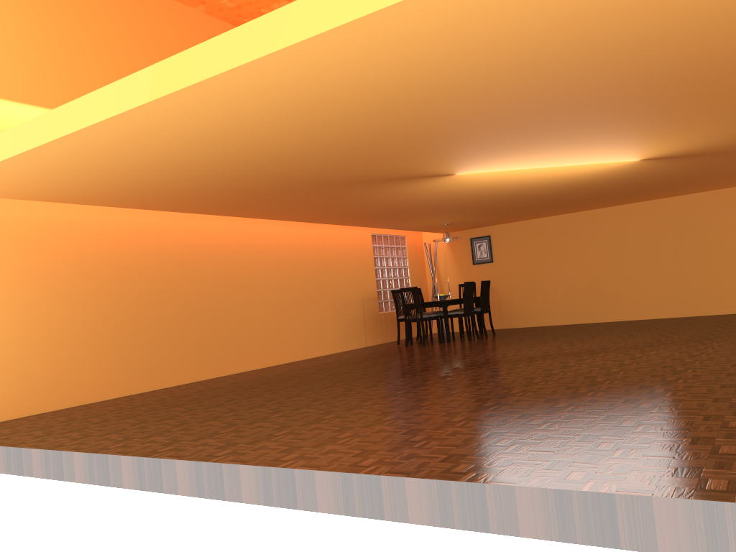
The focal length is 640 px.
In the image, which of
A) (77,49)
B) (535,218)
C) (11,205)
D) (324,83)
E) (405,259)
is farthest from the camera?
(405,259)

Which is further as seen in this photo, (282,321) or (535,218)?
(535,218)

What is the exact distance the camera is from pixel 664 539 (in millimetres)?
1849

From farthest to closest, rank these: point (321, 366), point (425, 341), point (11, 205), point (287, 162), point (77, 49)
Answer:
point (425, 341)
point (321, 366)
point (77, 49)
point (11, 205)
point (287, 162)

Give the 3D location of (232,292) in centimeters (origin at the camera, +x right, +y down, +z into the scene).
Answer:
(-155, 19, 731)

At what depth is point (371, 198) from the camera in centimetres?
659

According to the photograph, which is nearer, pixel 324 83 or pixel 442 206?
pixel 324 83

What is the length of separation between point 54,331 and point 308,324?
3.48m

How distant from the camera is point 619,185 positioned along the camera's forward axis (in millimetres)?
7448

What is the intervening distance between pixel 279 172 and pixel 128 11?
306 cm

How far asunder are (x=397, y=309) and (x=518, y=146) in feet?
15.5

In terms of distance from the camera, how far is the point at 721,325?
279 inches

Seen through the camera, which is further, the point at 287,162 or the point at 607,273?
the point at 607,273

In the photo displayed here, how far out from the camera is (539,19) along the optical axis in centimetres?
258

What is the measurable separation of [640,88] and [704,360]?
2073 millimetres

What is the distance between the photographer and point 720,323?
7457 millimetres

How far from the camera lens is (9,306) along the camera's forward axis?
5215 mm

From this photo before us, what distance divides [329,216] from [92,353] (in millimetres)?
3072

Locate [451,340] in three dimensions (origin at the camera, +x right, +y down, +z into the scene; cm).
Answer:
(118, 92, 907)

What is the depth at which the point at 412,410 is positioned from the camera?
12.2 feet

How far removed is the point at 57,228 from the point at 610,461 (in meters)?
5.05

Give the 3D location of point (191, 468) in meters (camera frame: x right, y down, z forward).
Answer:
(-0.82, 0.89, 2.95)

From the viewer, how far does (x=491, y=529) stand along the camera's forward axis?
2142mm
